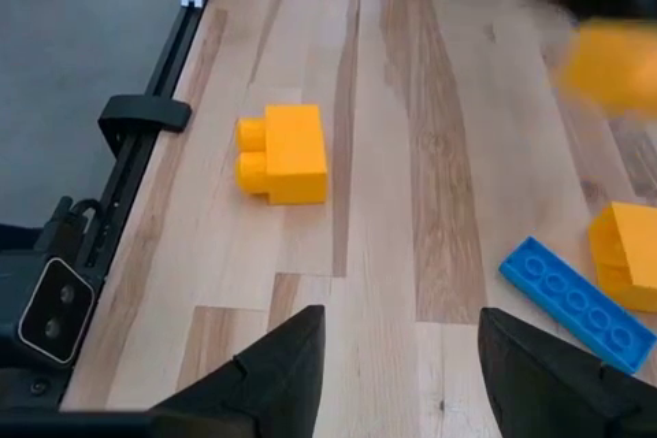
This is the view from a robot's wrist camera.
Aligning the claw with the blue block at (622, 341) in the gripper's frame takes 14.7 centimeters right and 9.1 centimeters down.
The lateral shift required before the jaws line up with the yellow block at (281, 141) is 6.4 centimeters left.
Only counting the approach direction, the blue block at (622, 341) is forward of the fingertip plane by 13.4 centimeters.
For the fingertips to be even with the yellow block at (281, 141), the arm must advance 20.1 centimeters.
